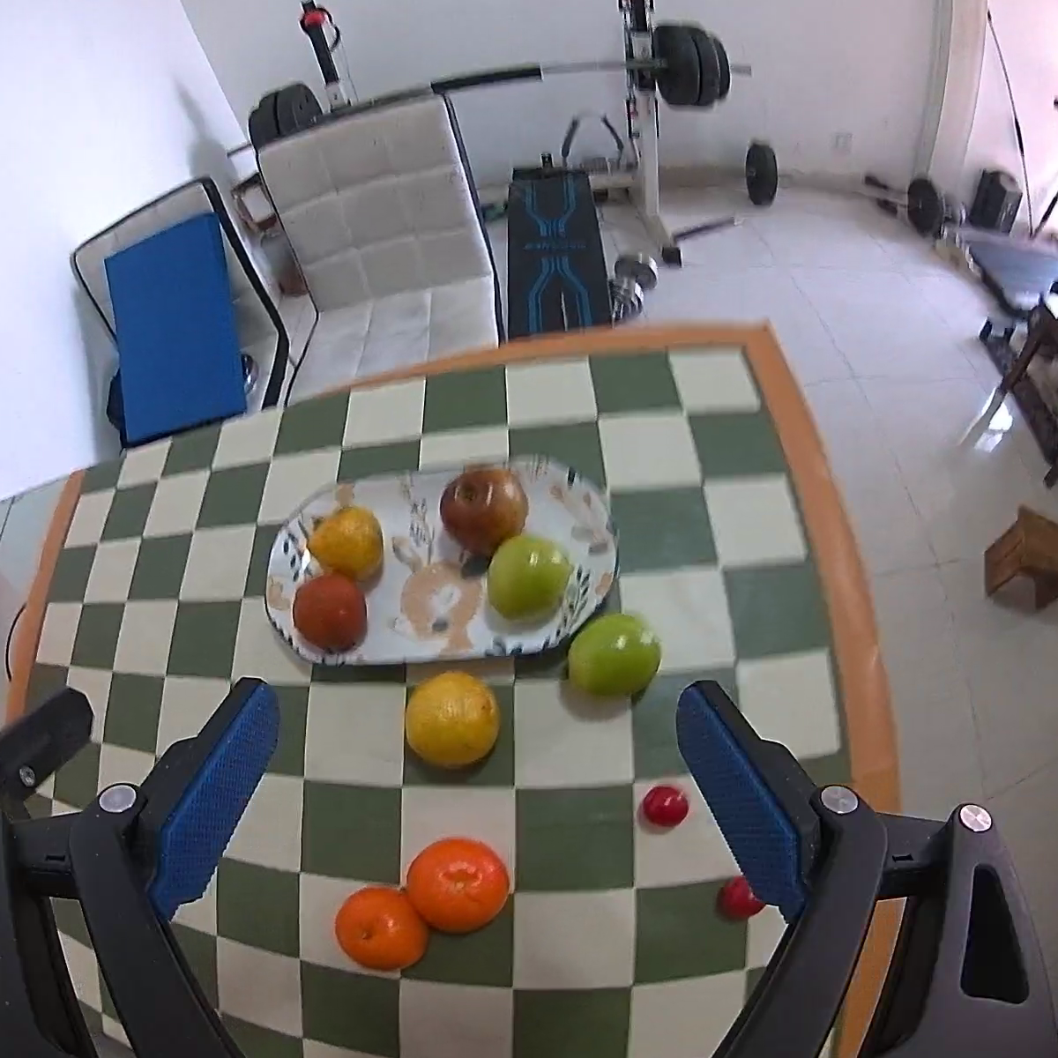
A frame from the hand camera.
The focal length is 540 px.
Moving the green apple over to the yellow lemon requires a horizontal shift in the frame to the left.
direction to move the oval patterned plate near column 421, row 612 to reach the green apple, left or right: right
